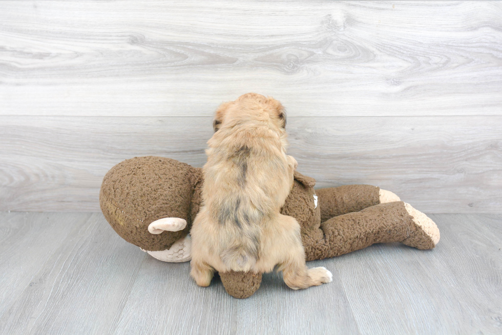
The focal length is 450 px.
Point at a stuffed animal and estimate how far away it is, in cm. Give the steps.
Position in the image: (319, 215)
Edges: (102, 204), (437, 230)
Apparent size = sqrt((437 - 102)^2 + (230 - 204)^2) = 336 px
Physical size: about 57.9 cm
Distance from the camera = focal length * physical size / apparent size = 450 * 57.9 / 336 = 77.5 cm
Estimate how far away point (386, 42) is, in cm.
84.1
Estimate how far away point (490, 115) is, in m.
0.882
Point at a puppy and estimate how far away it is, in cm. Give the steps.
Position in the image: (249, 199)
Edges: (244, 94), (253, 271)
Apparent size = sqrt((253 - 244)^2 + (271 - 94)^2) = 177 px
Physical size: about 26.8 cm
Distance from the camera = focal length * physical size / apparent size = 450 * 26.8 / 177 = 68.1 cm
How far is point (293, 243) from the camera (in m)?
0.687
